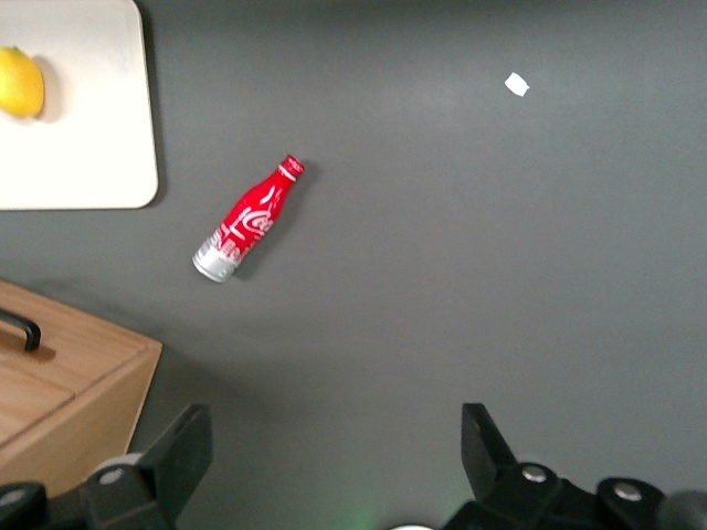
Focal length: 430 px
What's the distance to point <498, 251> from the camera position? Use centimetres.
Around 58.1 centimetres.
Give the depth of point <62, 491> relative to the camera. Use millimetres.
The camera is 467 millimetres from point <62, 491>.
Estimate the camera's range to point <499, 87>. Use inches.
I'd say 21.4 inches.
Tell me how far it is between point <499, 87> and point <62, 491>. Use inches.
Looks like 27.7 inches.
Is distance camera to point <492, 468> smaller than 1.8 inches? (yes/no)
no
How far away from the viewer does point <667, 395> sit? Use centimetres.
Approximately 61.8 centimetres.
